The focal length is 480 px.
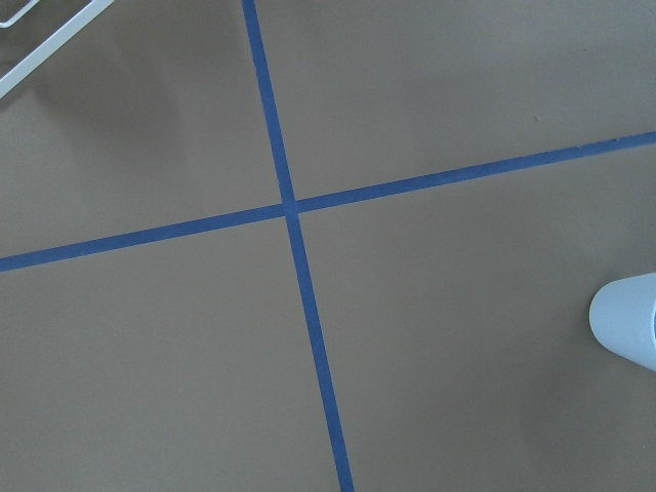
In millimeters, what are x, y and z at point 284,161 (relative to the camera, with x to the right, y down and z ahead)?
(-34, -67, 365)

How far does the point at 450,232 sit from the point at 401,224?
0.04 m

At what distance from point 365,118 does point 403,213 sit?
8.0 cm

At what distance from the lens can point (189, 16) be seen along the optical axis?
0.37 m

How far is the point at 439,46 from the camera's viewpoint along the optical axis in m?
0.38

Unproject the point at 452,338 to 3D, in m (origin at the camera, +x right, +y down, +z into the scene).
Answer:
(0.095, 0.069, 0.366)

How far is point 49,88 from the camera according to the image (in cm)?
35.8

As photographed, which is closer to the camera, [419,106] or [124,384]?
[124,384]

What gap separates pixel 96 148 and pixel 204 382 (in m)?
0.19

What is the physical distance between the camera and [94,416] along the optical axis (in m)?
0.35

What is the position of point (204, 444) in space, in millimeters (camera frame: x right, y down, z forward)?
(-91, 144, 351)

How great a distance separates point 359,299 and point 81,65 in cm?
27.6

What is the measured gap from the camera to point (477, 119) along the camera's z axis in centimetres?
37.6

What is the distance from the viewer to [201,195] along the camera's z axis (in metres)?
0.36

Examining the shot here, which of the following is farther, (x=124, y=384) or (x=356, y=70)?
(x=356, y=70)

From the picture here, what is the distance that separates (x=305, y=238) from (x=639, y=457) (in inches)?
12.24

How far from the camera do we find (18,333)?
348mm

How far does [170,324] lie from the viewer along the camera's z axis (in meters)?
0.35

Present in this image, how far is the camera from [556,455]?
0.37m

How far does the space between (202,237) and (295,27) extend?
179mm
